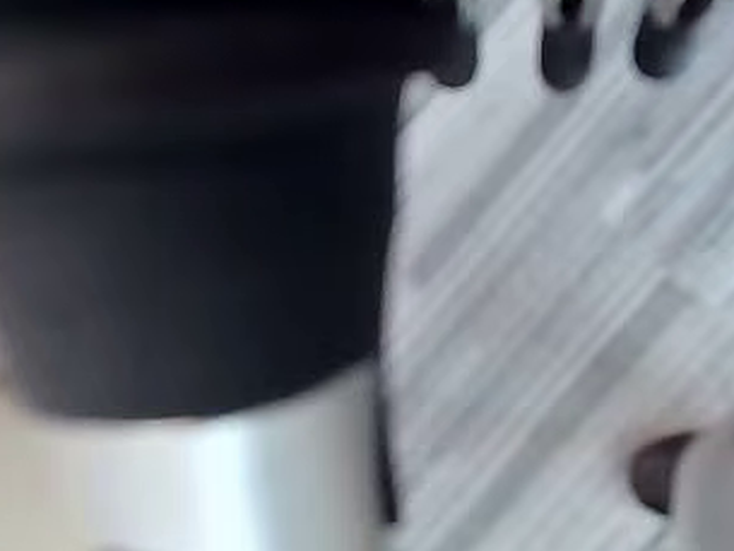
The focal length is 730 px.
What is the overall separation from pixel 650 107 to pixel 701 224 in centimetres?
12.3

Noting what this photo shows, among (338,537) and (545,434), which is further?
(545,434)

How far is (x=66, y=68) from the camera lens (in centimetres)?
6.5

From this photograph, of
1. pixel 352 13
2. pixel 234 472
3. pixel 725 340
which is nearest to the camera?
pixel 352 13

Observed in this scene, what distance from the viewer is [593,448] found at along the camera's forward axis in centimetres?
59.8

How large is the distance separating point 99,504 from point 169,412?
1.4cm

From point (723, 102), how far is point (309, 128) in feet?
2.139

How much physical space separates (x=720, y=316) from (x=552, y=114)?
25.0 centimetres

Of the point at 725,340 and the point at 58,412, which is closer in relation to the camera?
the point at 58,412

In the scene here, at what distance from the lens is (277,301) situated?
0.205 ft

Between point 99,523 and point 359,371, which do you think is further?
point 99,523

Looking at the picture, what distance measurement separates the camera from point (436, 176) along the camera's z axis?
73.8 centimetres

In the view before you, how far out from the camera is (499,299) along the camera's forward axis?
2.201ft

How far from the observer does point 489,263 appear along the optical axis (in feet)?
2.248

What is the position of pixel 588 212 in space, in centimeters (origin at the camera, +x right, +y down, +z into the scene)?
(20.2, -5.7, 64.4)

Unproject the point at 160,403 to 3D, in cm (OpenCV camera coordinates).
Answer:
(-2.3, 1.4, 8.4)

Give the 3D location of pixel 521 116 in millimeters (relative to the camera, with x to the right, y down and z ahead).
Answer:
(153, -158, 703)

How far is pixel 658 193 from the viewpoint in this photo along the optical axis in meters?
0.615

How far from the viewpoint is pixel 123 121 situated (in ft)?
0.180

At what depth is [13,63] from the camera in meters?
0.066

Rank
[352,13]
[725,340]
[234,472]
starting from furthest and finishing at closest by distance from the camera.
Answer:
[725,340]
[234,472]
[352,13]

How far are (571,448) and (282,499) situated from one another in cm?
56.8

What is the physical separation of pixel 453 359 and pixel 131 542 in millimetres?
606
